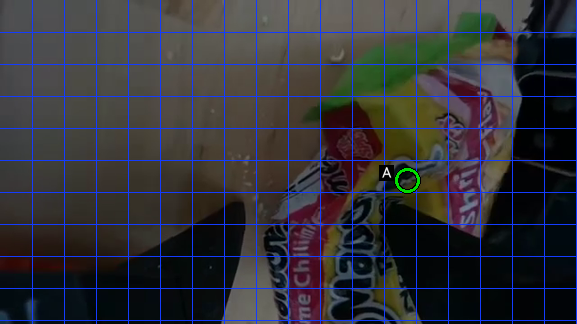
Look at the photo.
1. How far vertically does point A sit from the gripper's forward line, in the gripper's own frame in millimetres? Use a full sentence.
In gripper coordinates, the vertical delta from the gripper's pointing axis to point A is 22 millimetres up.
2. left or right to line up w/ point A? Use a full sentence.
Relative to the end effector, point A falls on the right.
